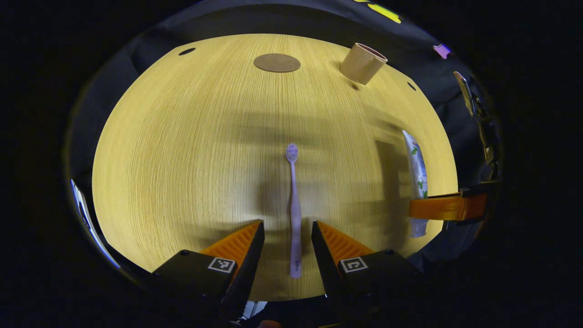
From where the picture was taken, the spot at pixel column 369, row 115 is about 19.5 centimetres away.
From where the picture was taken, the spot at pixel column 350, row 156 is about 16.8 centimetres away.
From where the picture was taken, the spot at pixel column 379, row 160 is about 17.5 centimetres away.
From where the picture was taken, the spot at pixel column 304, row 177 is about 15.0 centimetres away.
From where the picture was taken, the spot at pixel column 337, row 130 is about 17.5 centimetres away.
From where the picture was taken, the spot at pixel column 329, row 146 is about 16.7 centimetres away.
